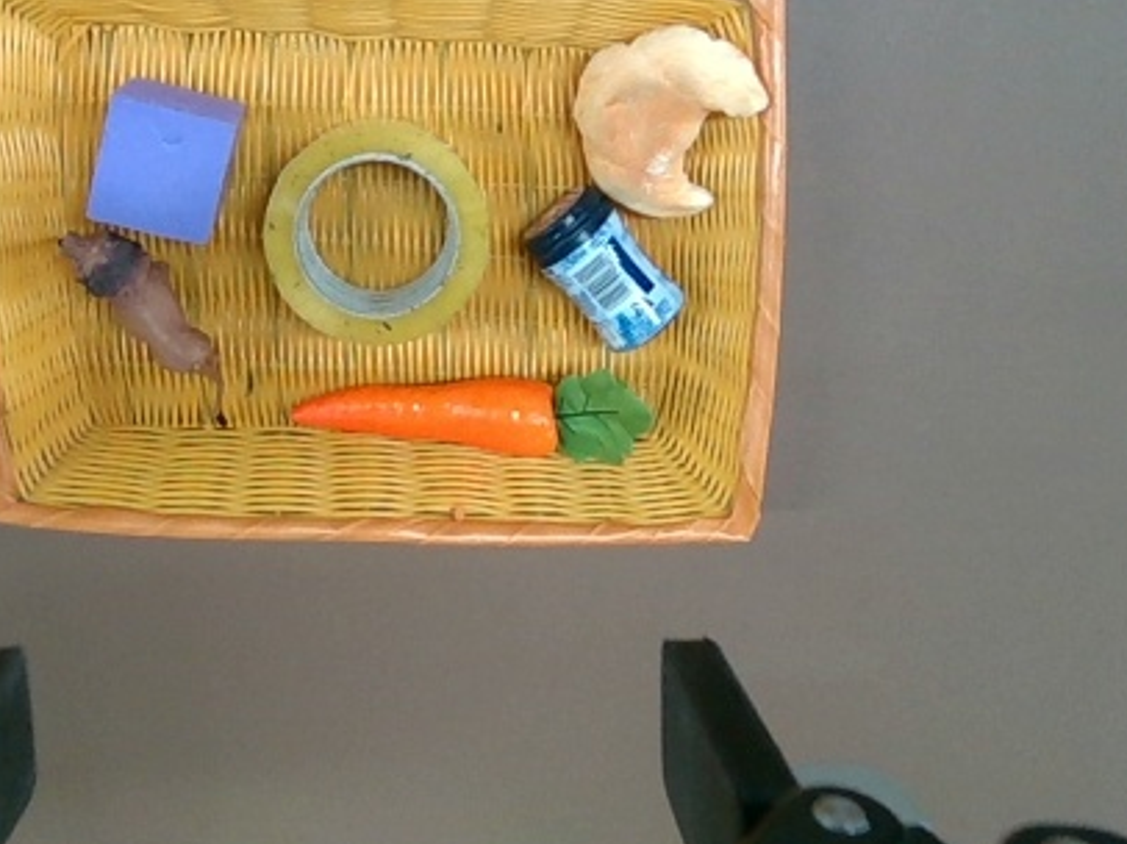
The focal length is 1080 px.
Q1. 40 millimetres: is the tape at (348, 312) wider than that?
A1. yes

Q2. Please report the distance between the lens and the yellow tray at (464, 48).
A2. about 560 millimetres

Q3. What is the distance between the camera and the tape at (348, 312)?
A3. about 540 millimetres

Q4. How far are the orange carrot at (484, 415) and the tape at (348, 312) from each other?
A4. about 94 millimetres

